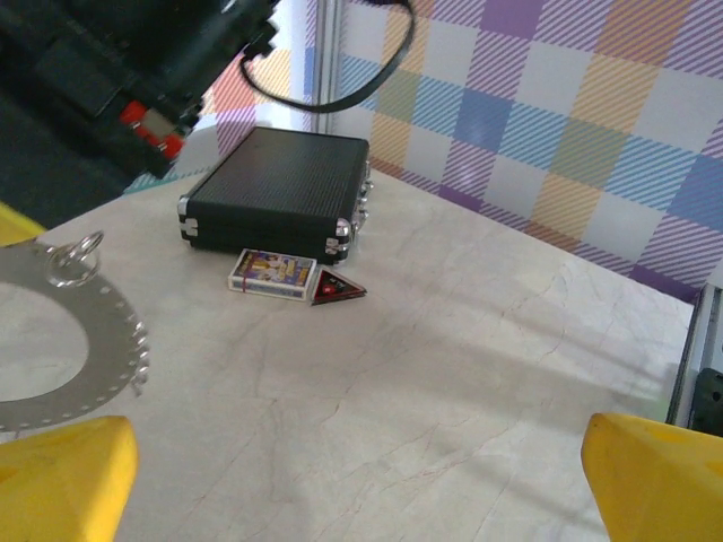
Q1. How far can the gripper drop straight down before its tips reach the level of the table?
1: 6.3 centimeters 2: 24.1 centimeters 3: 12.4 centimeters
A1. 2

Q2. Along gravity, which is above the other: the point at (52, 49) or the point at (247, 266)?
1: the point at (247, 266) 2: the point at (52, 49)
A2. 2

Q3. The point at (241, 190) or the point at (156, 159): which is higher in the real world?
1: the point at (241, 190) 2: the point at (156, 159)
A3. 2

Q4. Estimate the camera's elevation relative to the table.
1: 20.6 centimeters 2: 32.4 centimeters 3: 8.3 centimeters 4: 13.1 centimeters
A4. 2

